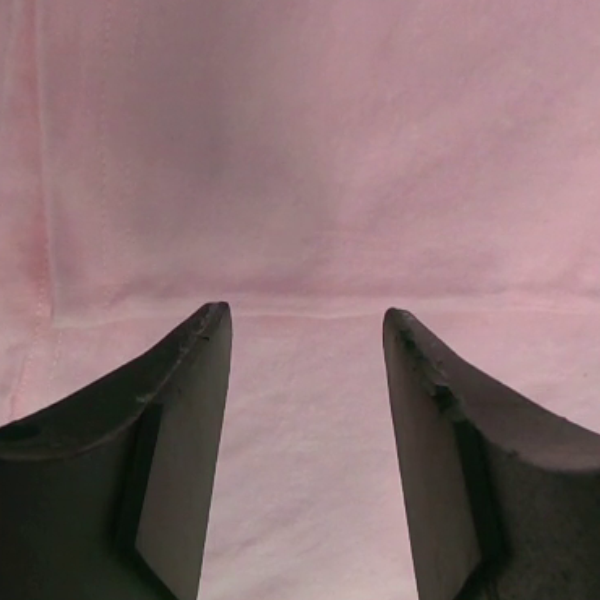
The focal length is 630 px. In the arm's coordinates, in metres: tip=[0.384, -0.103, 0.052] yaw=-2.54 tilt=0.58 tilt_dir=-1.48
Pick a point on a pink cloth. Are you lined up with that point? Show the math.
Pink cloth: pixel (501, 93)
Going straight down, the gripper lands at: (267, 260)
Error right in the picture ≈ 0.071 m
Error up in the picture ≈ 0.046 m
Picture right, in the arm's axes = (cos(yaw), sin(yaw)) = (cos(-2.54), sin(-2.54)) = (-0.824, -0.566)
Picture up, in the arm's axes = (-sin(yaw), cos(yaw)) = (0.566, -0.824)
Move = error right × picture right + error up × picture up = 0.071 × (-0.824, -0.566) + 0.046 × (0.566, -0.824) = (-0.032, -0.078) m
Goal = tip + move = (0.384, -0.103) + (-0.032, -0.078) = (0.352, -0.181) m
Distance to move = √((-0.032)² + (-0.078)²) = 0.084 m
Lined up (within 0.02 m)? 0.084 ≥ 0.02, so no
